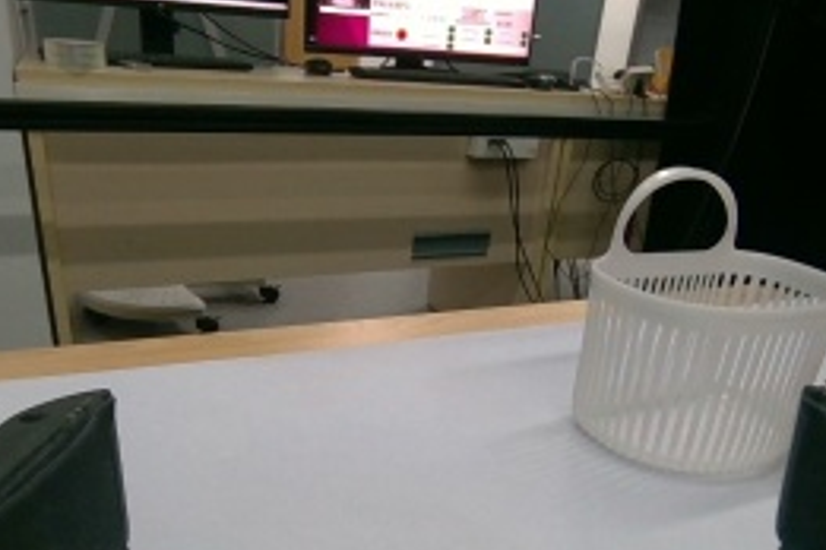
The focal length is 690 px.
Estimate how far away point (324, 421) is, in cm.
38.2
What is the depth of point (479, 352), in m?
0.485
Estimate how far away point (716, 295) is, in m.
0.405
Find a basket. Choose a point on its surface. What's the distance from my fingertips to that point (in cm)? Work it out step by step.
Where the fingertips would meet: at (436, 418), depth ≈ 11.4 cm
Basket: at (713, 317), depth ≈ 31.3 cm
Forward = object depth - fingertip depth = 31.3 - 11.4 = 19.9 cm
Right of the fingertips ≈ 14.4 cm
Down from the fingertips ≈ -3.3 cm
Straight-line distance = √(forward² + right² + down²) = √(19.9² + 14.4² + (-3.3)²) = 24.8 cm
